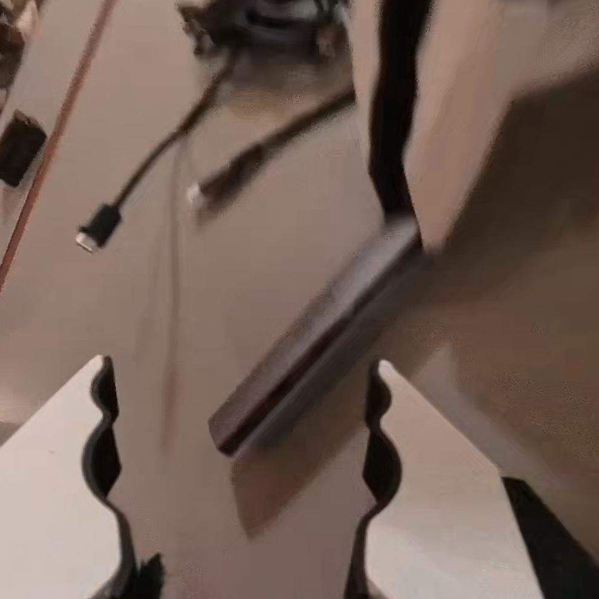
the black plug at (100, 226) vs the grey plug at (214, 191), which is further away
A. the grey plug B. the black plug
Answer: A.
what depth is the hub at (316, 349) at
A. 32 cm B. 17 cm
Answer: B.
Report the depth value at pixel (89, 237).
A. 22 cm B. 45 cm
Answer: A.
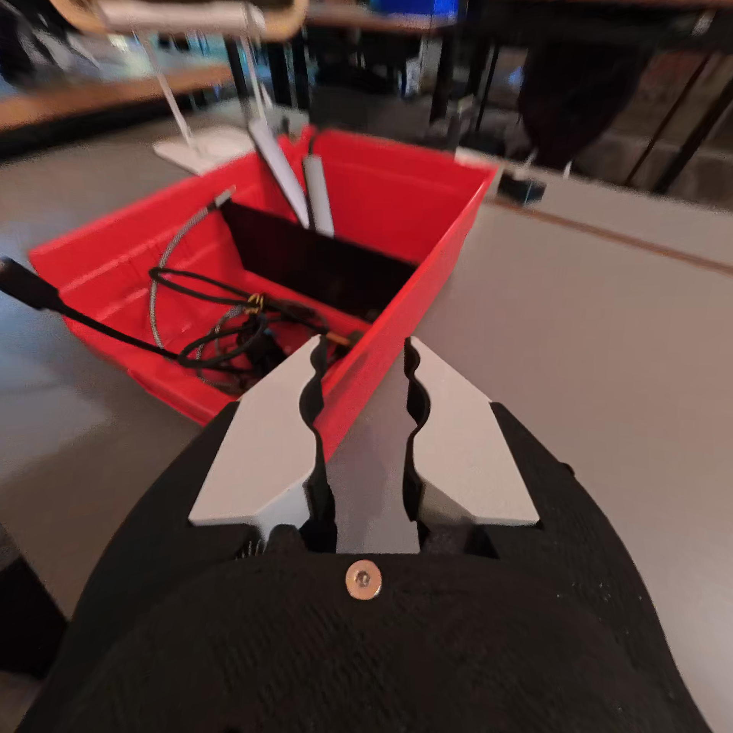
pixel (462, 417) vs the red bin at (388, 198), which is further away
A. the red bin at (388, 198) B. pixel (462, 417)
Answer: A.
what depth is the desk at (574, 317) at
A. 31 cm B. 16 cm
Answer: A.
Report the depth value at pixel (283, 260).
A. 28 cm B. 14 cm
Answer: A.
